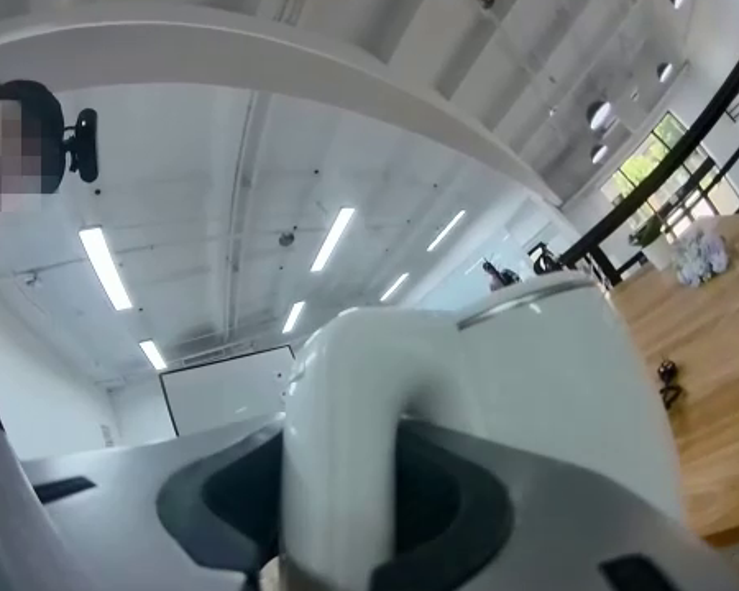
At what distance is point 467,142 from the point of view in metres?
1.820

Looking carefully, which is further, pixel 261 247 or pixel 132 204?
pixel 261 247

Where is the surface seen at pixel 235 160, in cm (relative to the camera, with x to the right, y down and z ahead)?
(-139.2, -144.9, 219.6)

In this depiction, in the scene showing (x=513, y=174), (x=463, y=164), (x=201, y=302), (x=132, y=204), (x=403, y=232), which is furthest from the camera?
(x=403, y=232)

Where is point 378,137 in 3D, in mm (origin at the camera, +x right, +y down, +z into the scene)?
(172, -2298, 3244)

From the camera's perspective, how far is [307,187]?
131.45 inches

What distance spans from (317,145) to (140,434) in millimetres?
5983

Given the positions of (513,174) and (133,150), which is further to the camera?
(513,174)

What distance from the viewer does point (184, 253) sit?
2747mm

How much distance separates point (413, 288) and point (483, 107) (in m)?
4.927

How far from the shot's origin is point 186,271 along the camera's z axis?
299.9cm

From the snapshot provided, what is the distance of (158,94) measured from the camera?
4.109ft

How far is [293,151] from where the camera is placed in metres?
2.696

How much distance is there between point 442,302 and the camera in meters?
6.727

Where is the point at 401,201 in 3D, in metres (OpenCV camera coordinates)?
(0.692, -1.968, 5.001)

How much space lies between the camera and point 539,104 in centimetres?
402.1

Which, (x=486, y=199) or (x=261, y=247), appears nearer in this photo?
(x=261, y=247)

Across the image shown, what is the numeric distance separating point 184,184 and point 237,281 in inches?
78.32

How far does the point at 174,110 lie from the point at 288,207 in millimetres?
2047

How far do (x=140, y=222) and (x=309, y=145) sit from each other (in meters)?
2.212

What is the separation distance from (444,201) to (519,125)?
2.455 metres

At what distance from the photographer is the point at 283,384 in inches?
82.46

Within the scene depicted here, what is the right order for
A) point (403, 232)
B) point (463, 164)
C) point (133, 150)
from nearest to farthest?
point (133, 150) < point (463, 164) < point (403, 232)
